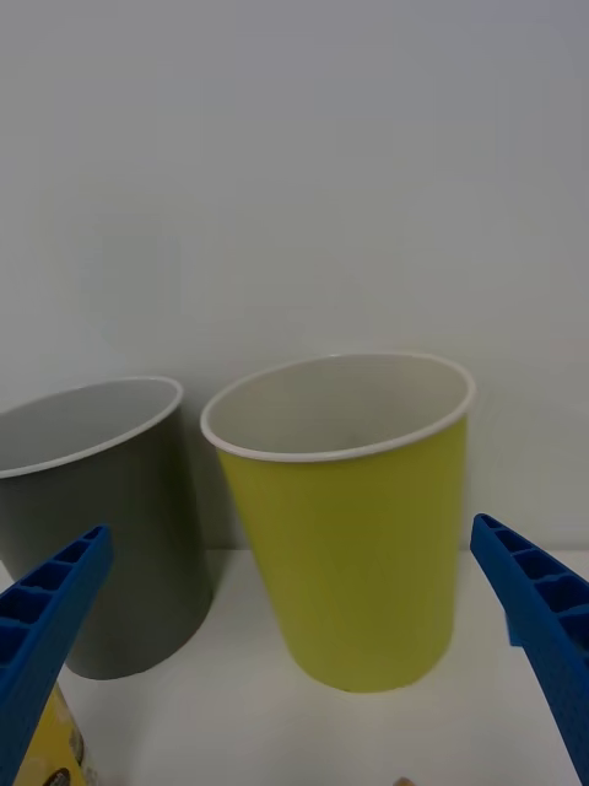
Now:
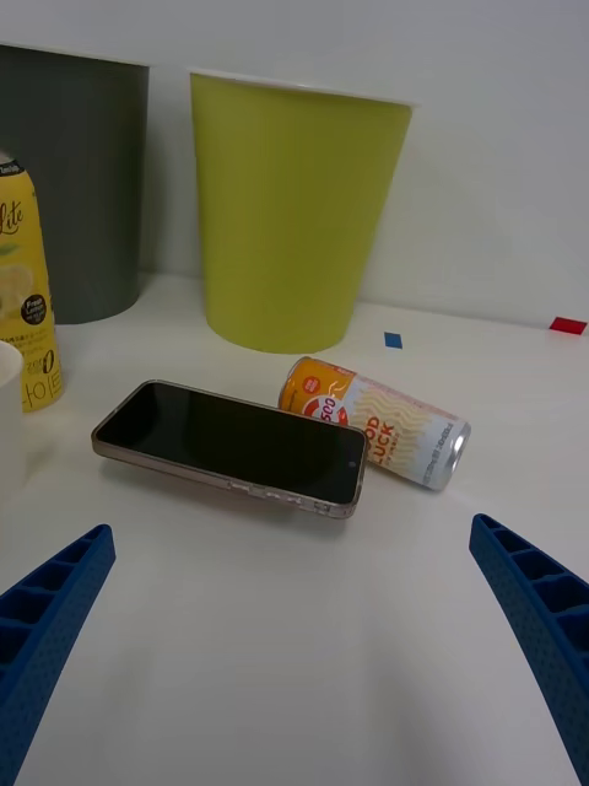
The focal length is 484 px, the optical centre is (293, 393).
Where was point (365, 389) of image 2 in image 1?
out of view
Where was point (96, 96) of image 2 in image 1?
[119, 472]
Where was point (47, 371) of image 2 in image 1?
out of view
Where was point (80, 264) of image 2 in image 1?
[136, 617]
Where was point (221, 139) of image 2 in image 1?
[246, 499]
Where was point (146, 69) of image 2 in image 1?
[171, 414]
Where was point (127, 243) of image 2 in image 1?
[185, 570]
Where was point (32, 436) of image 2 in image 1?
out of view
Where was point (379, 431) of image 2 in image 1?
out of view
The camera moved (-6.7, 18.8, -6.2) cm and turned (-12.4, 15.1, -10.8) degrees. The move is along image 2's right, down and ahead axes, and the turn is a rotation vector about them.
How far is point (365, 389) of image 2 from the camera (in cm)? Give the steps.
Match in image 1: out of view, so can't triangulate
Depth by eye ≈ 34.2 cm
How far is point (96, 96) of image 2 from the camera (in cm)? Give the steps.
Match in image 1: (119, 472)
Lens distortion: small
Without the rotation = (119, 472) rotated by (12.4, -15.1, 10.8) degrees = (-46, 318)
Disparity in y = 318 - 96 = 222 px
Pixels from centre = 318 - 393 = -75 px
Depth = (focal length * move down - pixels from centre * move ahead) / disparity = (484 * 18.8 - (-75) * (-6.2)) / 222 = (9099.2 - 465) / 222 = 8634.2 / 222 = 38.9 cm
